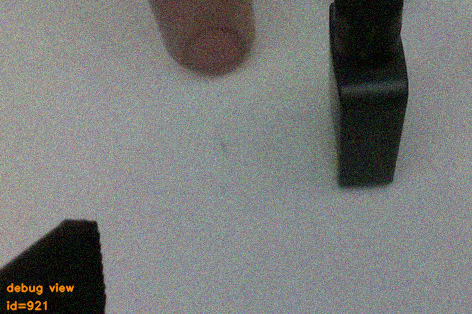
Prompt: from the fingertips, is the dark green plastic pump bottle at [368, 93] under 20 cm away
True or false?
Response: True

